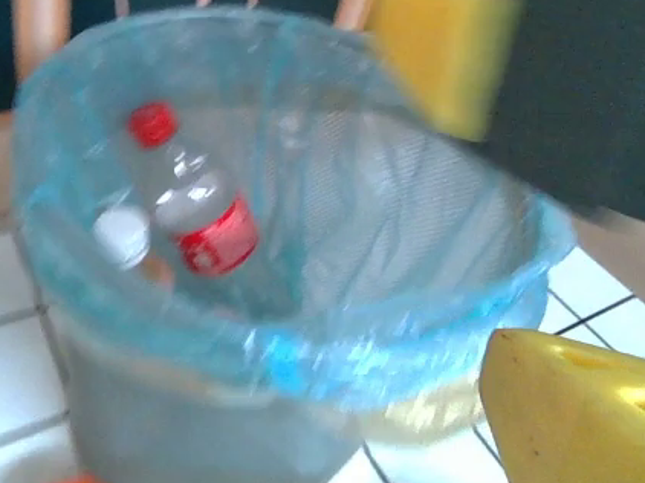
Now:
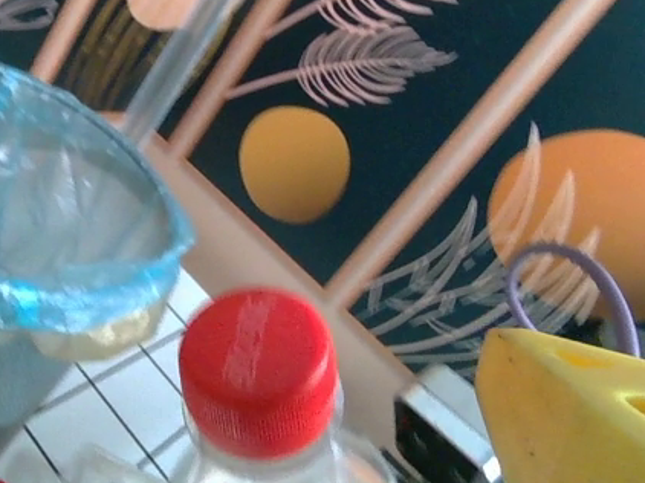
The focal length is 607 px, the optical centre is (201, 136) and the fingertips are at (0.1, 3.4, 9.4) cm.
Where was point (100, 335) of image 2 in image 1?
[405, 414]
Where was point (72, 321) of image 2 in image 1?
[354, 393]
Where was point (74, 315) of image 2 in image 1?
[355, 384]
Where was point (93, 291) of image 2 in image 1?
[389, 344]
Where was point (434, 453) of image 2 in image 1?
out of view
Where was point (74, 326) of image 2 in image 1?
[357, 400]
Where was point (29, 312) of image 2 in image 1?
[287, 375]
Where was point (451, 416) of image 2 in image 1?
out of view
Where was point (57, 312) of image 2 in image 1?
[328, 378]
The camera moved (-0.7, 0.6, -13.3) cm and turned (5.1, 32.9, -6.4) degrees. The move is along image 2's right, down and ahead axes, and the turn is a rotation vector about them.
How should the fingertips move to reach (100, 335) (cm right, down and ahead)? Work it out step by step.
In image 1: (405, 414)
Lens distortion: small
Without the rotation = (405, 414) rotated by (-5.1, -32.9, 6.4) degrees = (10, 482)
Shift in y = 482 - 335 = 147 px
Pixels from centre = 482 - 136 = 346 px
Depth = (focal length * move down - pixels from centre * move ahead) / shift = (607 * 0.6 - 346 * (-13.3)) / 147 = (364.2 - (-4601.8)) / 147 = 4966 / 147 = 33.8 cm
Right of the camera = (x - centre x) * depth / focal length = (100 - 201) * 33.8 / 607 = -5.6 cm
Down from the camera = (y - centre y) * depth / focal length = (335 - 136) * 33.8 / 607 = 11.1 cm
From the fingertips = (right, down, depth) - fingertips = (-5.6, 11.1, 33.8) - (0.1, 3.4, 9.4) = (-5.7, 7.7, 24.4) cm
Would closing now pinch that exact spot? no
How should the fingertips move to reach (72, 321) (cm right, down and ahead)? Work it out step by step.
In image 1: (354, 393)
Lens distortion: small
Without the rotation = (354, 393) rotated by (-5.1, -32.9, 6.4) degrees = (-42, 468)
Shift in y = 468 - 321 = 147 px
Pixels from centre = 468 - 136 = 332 px
Depth = (focal length * move down - pixels from centre * move ahead) / shift = (607 * 0.6 - 332 * (-13.3)) / 147 = (364.2 - (-4415.6)) / 147 = 4779.8 / 147 = 32.5 cm
Right of the camera = (x - centre x) * depth / focal length = (72 - 201) * 32.5 / 607 = -6.9 cm
Down from the camera = (y - centre y) * depth / focal length = (321 - 136) * 32.5 / 607 = 9.9 cm
From the fingertips = (right, down, depth) - fingertips = (-6.9, 9.9, 32.5) - (0.1, 3.4, 9.4) = (-7.0, 6.5, 23.1) cm
Would closing now pinch that exact spot? no
